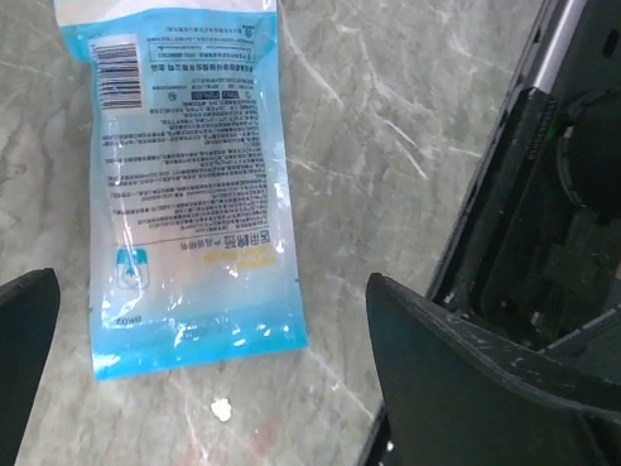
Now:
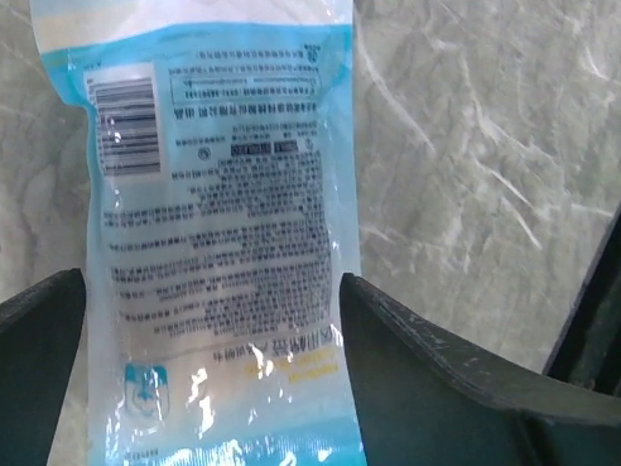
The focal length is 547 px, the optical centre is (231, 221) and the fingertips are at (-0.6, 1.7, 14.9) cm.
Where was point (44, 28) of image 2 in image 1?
[63, 9]
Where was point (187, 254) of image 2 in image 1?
[161, 168]
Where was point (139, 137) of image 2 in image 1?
[127, 82]
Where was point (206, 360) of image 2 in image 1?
[175, 248]
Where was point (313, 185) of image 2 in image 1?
[251, 123]
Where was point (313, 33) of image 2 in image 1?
[249, 17]
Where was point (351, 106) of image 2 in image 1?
[278, 70]
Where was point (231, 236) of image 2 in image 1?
[192, 157]
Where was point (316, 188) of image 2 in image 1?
[253, 126]
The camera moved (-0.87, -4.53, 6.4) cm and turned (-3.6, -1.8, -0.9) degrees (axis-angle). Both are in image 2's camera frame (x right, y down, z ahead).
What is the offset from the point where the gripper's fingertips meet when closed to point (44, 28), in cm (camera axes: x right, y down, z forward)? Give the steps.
In image 1: (63, 9)
Lens distortion: small
Corrected for the turn = (63, 9) rotated by (3.6, 1.8, 0.9) degrees = (81, -32)
Shift in y = -32 - 28 = -60 px
Pixels from centre = -32 - 221 = -253 px
Depth = (focal length * move down - pixels from centre * move ahead) / shift = (547 * (-4.53) - (-253) * 6.4) / (-60) = (-2477.91 - (-1619.2)) / (-60) = -858.71 / (-60) = 14.3 cm
Right of the camera = (x - centre x) * depth / focal length = (44 - 231) * 14.3 / 547 = -4.9 cm
Down from the camera = (y - centre y) * depth / focal length = (28 - 221) * 14.3 / 547 = -5.0 cm
Offset = (right, down, depth) - fingertips = (-4.9, -5.0, 14.3) - (-0.6, 1.7, 14.9) = (-4.3, -6.7, -0.6) cm
If I closed now, would that point be between the fingertips? no
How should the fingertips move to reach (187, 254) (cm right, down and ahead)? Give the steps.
In image 1: (161, 168)
Lens distortion: small
Corrected for the turn = (161, 168) rotated by (3.6, 1.8, 0.9) degrees = (179, 132)
Shift in y = 132 - 254 = -122 px
Pixels from centre = 132 - 221 = -89 px
Depth = (focal length * move down - pixels from centre * move ahead) / shift = (547 * (-4.53) - (-89) * 6.4) / (-122) = (-2477.91 - (-569.6)) / (-122) = -1908.31 / (-122) = 15.6 cm
Right of the camera = (x - centre x) * depth / focal length = (187 - 231) * 15.6 / 547 = -1.3 cm
Down from the camera = (y - centre y) * depth / focal length = (254 - 221) * 15.6 / 547 = 0.9 cm
Offset = (right, down, depth) - fingertips = (-1.3, 0.9, 15.6) - (-0.6, 1.7, 14.9) = (-0.7, -0.8, 0.7) cm
If I closed now, would that point be between the fingertips? maybe
